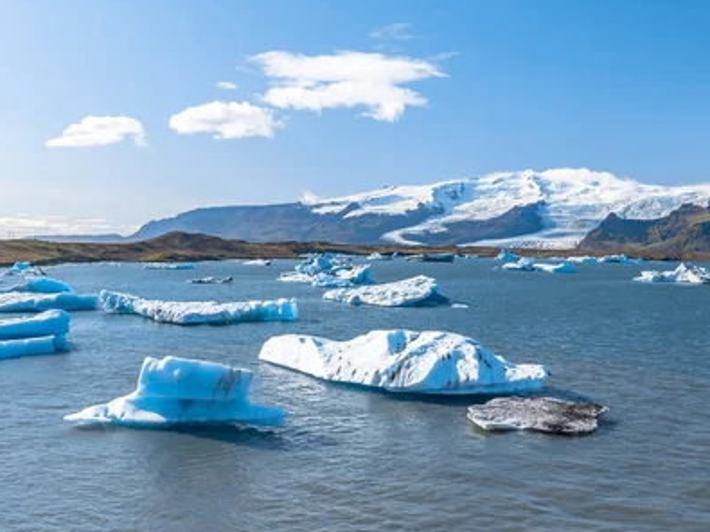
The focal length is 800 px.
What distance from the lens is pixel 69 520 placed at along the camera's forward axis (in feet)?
43.2

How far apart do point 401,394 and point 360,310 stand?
2823 centimetres

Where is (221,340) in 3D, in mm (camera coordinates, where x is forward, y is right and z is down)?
(36493, -6096, 3436)

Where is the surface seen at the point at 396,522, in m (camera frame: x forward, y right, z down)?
(13.32, 0.69, 4.30)

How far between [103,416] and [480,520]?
405 inches

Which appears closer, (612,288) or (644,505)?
(644,505)

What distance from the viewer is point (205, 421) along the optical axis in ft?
64.2

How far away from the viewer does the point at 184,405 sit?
19.6 meters

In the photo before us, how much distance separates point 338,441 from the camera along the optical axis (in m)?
18.4

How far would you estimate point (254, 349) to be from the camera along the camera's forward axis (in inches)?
1310

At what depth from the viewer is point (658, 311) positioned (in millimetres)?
53951

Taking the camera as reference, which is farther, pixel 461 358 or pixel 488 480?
pixel 461 358

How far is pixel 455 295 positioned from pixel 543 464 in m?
49.3

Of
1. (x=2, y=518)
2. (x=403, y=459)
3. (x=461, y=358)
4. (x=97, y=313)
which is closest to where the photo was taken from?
(x=2, y=518)

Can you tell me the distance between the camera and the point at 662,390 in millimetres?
25096

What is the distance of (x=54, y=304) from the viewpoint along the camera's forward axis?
47568 mm

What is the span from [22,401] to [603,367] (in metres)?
19.7

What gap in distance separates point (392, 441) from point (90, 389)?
10.8 meters

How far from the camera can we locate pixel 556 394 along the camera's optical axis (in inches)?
931

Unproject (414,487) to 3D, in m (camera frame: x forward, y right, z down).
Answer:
(15.11, 1.12, 4.21)

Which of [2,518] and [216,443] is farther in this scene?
[216,443]

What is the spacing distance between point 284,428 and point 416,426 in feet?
10.8

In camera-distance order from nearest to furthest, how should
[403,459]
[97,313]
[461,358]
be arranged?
[403,459] < [461,358] < [97,313]
